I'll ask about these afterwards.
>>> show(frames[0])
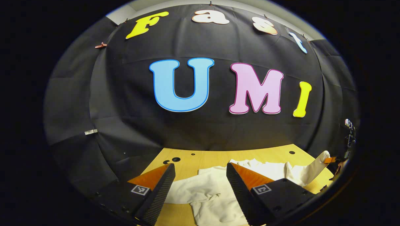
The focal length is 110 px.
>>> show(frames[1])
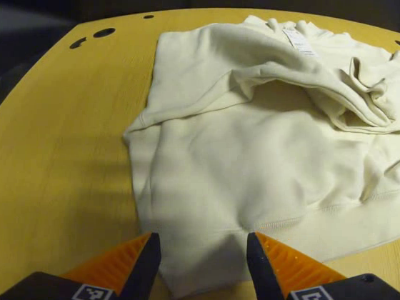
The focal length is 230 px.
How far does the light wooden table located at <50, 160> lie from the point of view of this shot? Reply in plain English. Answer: That's 8.7 inches.
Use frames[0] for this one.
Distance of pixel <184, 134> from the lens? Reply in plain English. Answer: Somewhere near 25.2 inches.
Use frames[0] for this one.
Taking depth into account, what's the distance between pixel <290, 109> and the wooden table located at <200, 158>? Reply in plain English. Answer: Around 28.1 inches.
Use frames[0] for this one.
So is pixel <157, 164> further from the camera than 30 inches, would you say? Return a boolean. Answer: False
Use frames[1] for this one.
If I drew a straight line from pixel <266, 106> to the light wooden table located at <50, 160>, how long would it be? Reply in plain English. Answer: The distance is about 9.9 inches.
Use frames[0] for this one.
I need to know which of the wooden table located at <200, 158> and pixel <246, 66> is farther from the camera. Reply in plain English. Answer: The wooden table located at <200, 158> is more distant.
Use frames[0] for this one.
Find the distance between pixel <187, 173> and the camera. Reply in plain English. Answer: 17.7 inches from the camera.
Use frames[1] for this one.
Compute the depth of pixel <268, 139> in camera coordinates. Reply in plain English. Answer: 8.0 inches, roughly.
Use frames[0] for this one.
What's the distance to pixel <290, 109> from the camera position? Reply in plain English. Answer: Roughly 21.0 inches.
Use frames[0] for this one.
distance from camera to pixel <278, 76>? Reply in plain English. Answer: The depth is 18.8 inches.
